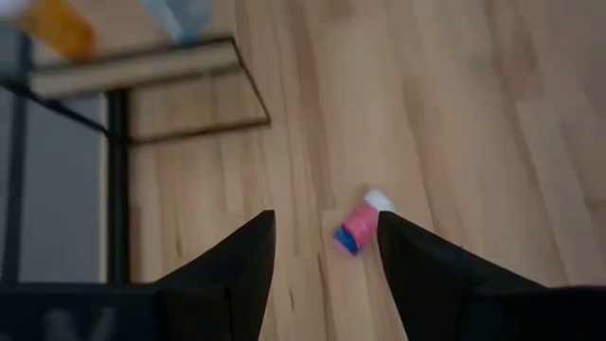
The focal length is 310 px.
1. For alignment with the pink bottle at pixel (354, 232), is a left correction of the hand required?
no
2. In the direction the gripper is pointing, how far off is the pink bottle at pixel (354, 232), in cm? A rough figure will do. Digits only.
21
